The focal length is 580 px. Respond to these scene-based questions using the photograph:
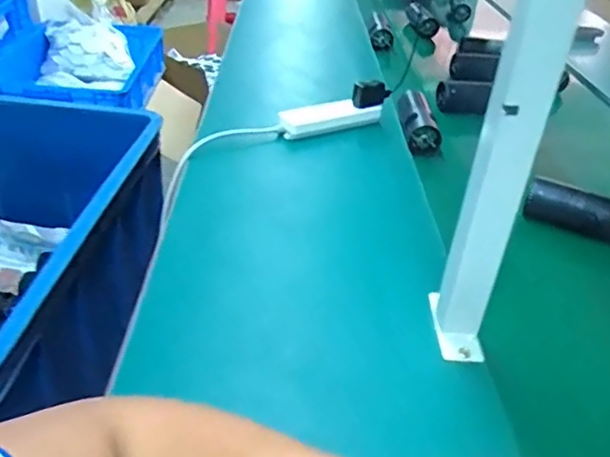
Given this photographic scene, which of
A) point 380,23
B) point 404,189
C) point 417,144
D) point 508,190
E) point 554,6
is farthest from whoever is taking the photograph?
point 380,23

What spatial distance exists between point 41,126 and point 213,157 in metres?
0.354

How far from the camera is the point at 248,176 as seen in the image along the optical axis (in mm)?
816

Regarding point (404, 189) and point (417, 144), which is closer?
point (404, 189)

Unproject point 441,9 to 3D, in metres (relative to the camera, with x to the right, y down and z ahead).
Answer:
(0.478, -0.769, 2.017)

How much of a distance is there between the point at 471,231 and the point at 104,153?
732mm

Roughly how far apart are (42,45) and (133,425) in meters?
1.746

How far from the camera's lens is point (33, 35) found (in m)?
1.773

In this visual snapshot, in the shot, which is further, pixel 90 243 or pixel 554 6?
pixel 90 243

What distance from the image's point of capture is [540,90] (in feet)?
1.436

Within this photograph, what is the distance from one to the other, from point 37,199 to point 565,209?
912 mm

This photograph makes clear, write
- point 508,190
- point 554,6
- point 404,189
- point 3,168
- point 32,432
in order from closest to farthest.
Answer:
1. point 32,432
2. point 554,6
3. point 508,190
4. point 404,189
5. point 3,168

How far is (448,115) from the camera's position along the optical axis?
1139mm

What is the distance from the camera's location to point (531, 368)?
74.7 centimetres

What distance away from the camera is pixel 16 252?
101.5 centimetres

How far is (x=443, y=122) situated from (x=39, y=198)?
783mm

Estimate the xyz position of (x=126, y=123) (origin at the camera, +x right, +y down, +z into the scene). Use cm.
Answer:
(-29.3, -17.4, 97.9)

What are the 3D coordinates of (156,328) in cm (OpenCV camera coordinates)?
(-17.7, 12.0, 70.9)

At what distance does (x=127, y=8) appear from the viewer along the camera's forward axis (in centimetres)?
228.4

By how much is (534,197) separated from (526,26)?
40.0 centimetres

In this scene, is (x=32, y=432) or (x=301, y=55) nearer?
(x=32, y=432)

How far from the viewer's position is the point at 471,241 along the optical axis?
20.73 inches

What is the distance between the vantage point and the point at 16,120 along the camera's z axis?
0.989 meters
